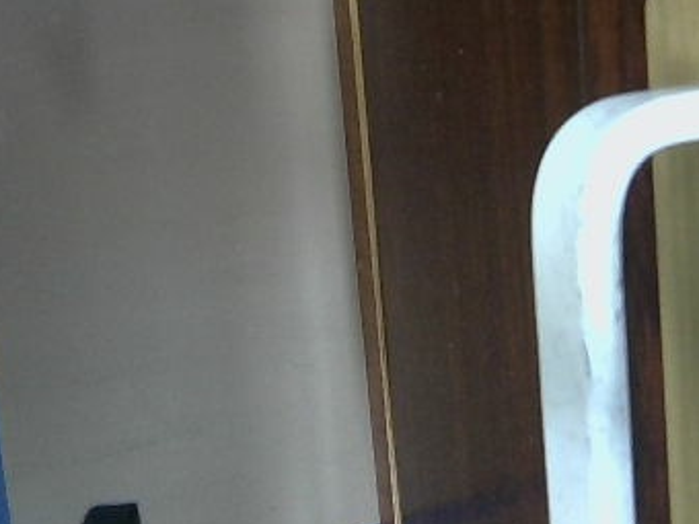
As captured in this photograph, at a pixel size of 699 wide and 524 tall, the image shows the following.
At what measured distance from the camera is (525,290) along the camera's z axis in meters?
0.213

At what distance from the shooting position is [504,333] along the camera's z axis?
8.85 inches

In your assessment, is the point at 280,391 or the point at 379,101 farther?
the point at 280,391

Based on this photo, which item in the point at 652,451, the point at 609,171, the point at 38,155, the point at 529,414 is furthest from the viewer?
the point at 38,155

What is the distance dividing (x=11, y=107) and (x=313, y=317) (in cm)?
10.7

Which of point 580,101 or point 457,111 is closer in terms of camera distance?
point 580,101

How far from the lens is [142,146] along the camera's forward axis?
264 millimetres

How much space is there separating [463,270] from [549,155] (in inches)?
3.84

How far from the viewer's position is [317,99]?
283mm

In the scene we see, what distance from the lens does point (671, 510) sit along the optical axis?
174 millimetres

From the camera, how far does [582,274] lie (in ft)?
0.447

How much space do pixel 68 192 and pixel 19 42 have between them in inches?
1.64

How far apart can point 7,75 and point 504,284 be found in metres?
0.139

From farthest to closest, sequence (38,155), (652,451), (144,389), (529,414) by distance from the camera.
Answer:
(144,389), (38,155), (529,414), (652,451)

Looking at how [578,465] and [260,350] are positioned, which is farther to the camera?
[260,350]

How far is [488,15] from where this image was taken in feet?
0.676

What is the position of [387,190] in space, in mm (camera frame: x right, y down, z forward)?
(11, -20, 268)

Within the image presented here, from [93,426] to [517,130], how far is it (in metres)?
0.147

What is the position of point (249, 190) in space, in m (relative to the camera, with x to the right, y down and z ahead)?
(-0.029, -0.021, 0.279)

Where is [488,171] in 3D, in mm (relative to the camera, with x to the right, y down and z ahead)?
(32, -21, 217)

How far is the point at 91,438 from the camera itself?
0.271 meters

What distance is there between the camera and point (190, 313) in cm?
27.7

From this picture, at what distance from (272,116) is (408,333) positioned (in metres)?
0.075
